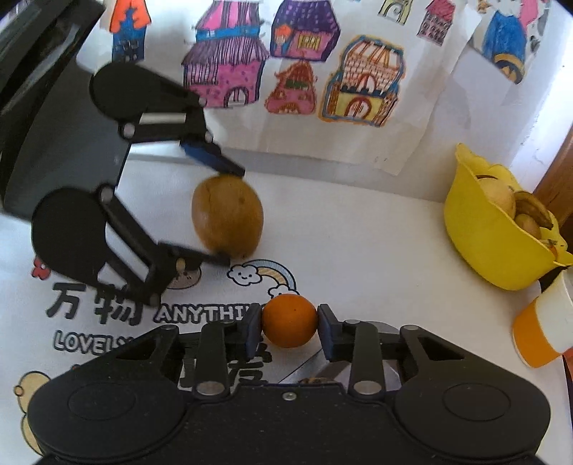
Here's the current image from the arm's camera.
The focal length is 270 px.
The printed white tablecloth at (107, 310) and the small orange at (290, 325): distance? Give it in centimeters. -> 12.2 cm
The yellow bowl at (490, 247) and pixel (205, 243): distance? Give it in centimeters. -> 26.3 cm
Pixel (350, 46) and pixel (182, 66): distance? Give it in centimeters. -> 14.9 cm
Pixel (158, 347) and pixel (308, 319): distance? Give it in centimeters. -> 7.7 cm
Pixel (494, 98) and pixel (89, 221): distance? Give it in centimeters. -> 41.7 cm
Need the farther of the yellow bowl at (490, 247) and the printed white tablecloth at (107, 310) from the camera. -> the yellow bowl
Which of these two is further from the camera: pixel (350, 46), pixel (494, 98)? -> pixel (494, 98)
